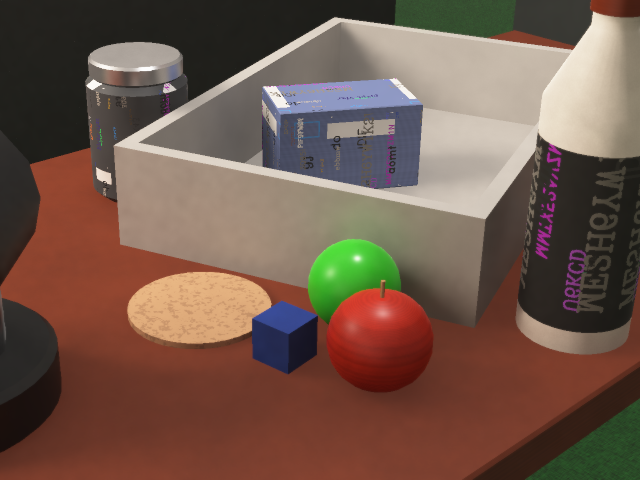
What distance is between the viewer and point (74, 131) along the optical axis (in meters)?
1.155

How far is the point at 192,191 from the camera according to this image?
717 mm

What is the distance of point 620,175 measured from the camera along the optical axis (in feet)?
1.948

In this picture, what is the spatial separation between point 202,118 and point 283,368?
10.34 inches

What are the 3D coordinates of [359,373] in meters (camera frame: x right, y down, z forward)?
(0.021, 0.072, 0.581)

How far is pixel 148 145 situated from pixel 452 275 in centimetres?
22.6

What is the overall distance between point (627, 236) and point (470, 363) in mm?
116

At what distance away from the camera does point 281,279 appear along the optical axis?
71.6 cm

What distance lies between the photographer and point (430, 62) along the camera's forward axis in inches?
39.63

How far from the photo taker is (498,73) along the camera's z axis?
0.984m

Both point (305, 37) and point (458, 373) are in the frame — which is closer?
point (458, 373)

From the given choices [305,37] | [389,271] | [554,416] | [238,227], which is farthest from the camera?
[305,37]

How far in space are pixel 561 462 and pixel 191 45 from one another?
1.030 m

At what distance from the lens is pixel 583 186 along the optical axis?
0.599 m

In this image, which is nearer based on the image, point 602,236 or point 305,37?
point 602,236

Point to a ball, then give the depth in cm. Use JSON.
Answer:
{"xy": [349, 274], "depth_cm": 62.9}

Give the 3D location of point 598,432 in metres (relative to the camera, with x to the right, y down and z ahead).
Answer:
(0.498, 0.344, 1.924)

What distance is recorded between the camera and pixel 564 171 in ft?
1.976

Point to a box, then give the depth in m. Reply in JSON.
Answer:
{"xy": [344, 132], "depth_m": 0.823}
